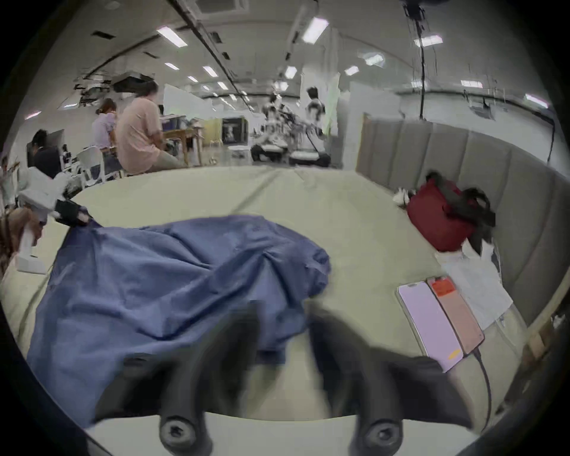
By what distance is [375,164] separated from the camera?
0.717 meters

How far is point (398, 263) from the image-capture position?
0.855ft

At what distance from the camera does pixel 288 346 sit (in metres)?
0.147

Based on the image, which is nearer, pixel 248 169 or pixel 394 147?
pixel 394 147

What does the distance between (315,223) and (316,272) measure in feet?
0.556

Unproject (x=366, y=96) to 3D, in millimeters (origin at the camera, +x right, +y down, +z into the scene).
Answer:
(1362, -2205, 2036)

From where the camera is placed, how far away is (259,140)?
130.32 inches

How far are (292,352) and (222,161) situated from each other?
12.832 ft

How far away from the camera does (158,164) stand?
112.3cm

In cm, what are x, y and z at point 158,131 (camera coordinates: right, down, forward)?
(-104.0, -79.2, 97.9)

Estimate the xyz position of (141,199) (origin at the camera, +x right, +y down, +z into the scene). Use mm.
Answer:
(-481, -96, 426)

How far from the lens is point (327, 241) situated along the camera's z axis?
30.8 cm

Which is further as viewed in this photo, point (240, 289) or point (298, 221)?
point (298, 221)

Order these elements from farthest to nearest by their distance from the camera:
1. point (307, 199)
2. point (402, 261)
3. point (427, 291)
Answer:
point (307, 199), point (402, 261), point (427, 291)

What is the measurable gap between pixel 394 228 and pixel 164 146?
1748mm

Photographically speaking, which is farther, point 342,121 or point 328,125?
point 328,125

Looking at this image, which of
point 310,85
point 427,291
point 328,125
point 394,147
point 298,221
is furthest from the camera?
point 310,85

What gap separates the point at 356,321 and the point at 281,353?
96mm

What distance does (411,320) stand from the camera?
162 millimetres

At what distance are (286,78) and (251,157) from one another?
4.890m

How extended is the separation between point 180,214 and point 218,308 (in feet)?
0.984

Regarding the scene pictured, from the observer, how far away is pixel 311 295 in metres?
0.203

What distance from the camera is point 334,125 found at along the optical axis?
9.435 feet
